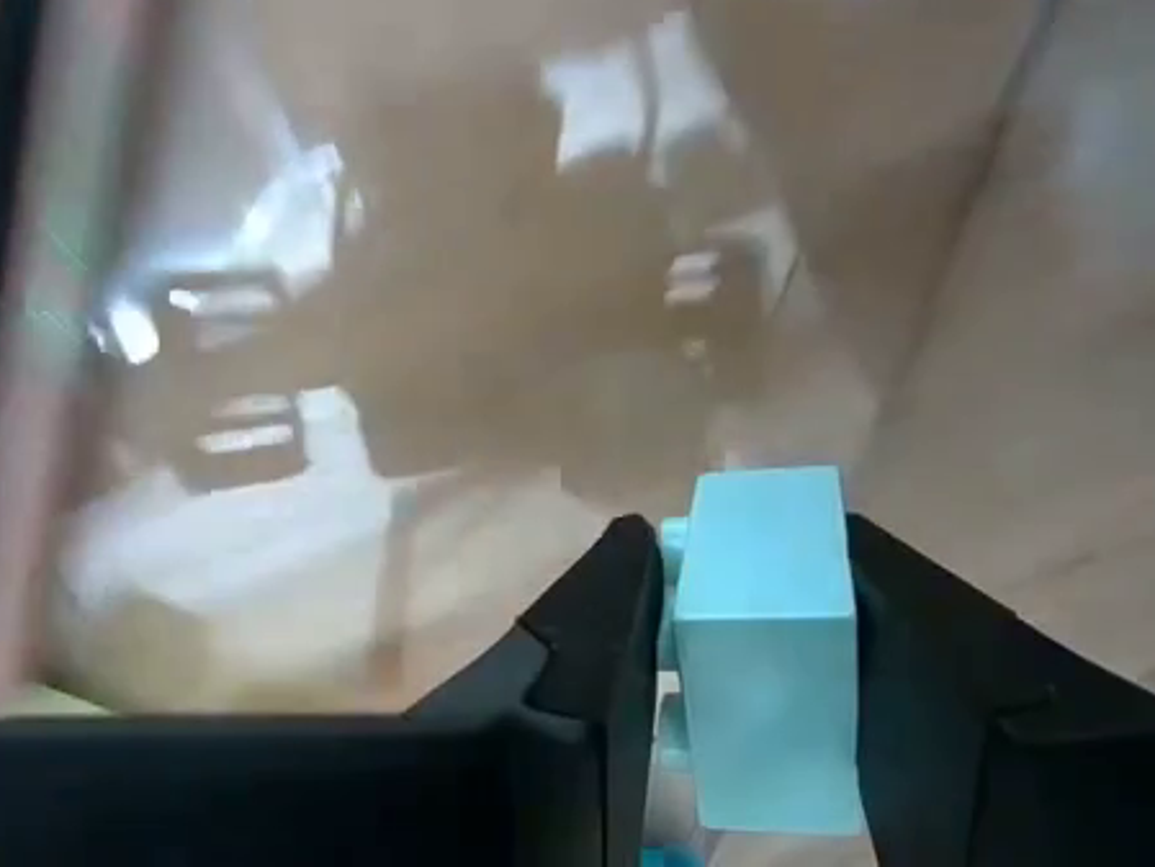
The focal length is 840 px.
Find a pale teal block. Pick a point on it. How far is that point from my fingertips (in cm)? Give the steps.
Where the fingertips would meet: pixel (747, 556), depth ≈ 11.0 cm
Pale teal block: pixel (762, 636), depth ≈ 8.1 cm
Forward = object depth − fingertip depth = 8.1 − 11.0 = -2.9 cm
Right of the fingertips ≈ -0.1 cm
Down from the fingertips ≈ 0.3 cm
Total distance = √(forward² + right² + down²) = √((-2.9)² + (-0.1)² + 0.3²) = 2.9 cm
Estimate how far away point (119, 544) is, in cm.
12.7
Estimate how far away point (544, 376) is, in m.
0.137
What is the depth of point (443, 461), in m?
0.136
